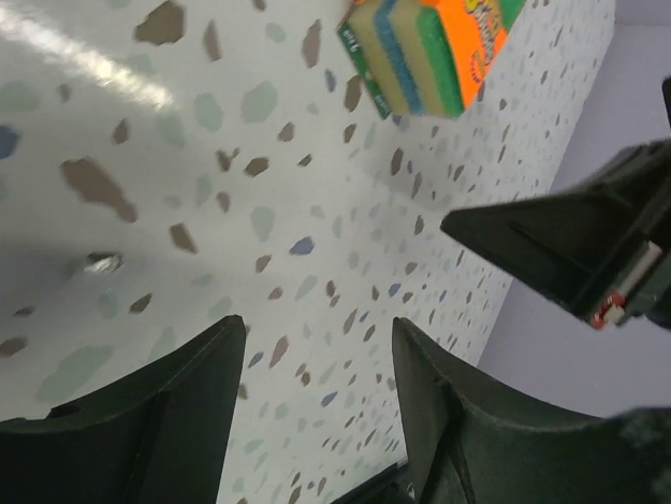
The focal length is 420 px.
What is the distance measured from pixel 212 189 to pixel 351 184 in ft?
0.325

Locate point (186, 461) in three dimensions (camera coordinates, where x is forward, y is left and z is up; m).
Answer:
(0.091, 0.033, -0.046)

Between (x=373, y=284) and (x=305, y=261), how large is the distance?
0.290 ft

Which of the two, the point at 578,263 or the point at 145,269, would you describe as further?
the point at 578,263

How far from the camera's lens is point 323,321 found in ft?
0.923

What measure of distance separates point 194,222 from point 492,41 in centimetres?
18.6

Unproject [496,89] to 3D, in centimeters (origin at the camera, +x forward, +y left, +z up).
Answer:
(37.7, -14.6, 14.7)

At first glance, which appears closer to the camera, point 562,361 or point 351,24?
point 351,24

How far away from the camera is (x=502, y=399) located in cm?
7.8

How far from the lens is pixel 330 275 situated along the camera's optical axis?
26.9 centimetres

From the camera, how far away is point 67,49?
123 millimetres

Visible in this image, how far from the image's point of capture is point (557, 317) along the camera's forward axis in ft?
2.211

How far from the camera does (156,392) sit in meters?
0.082

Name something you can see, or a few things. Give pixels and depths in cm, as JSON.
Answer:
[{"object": "loose pack", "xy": [429, 49], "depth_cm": 19.6}]

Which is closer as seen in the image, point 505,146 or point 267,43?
point 267,43

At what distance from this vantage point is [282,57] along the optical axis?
184 millimetres

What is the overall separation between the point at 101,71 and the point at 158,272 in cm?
7.6

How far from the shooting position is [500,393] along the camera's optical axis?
0.081 meters
